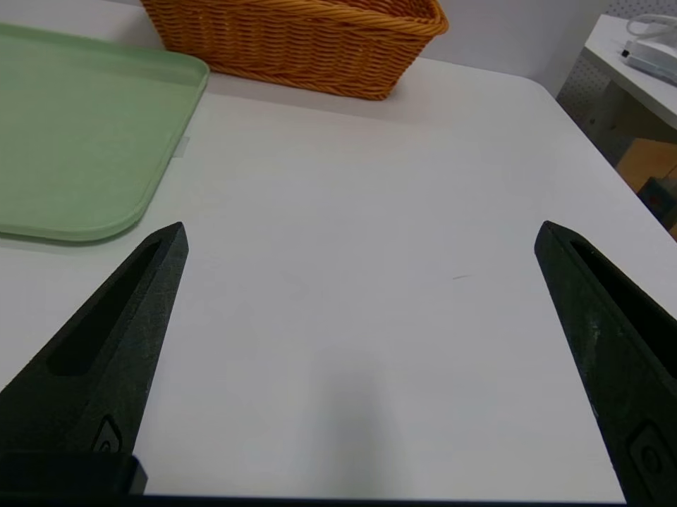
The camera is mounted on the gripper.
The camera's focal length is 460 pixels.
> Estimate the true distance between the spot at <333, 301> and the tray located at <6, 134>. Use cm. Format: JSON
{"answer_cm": 25.8}
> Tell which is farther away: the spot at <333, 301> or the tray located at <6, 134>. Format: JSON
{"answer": "tray located at <6, 134>"}
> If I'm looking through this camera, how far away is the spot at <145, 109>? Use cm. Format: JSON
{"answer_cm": 36.7}
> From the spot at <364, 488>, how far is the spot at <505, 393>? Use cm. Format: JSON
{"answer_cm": 9.1}
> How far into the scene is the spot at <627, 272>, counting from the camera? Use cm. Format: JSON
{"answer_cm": 33.2}
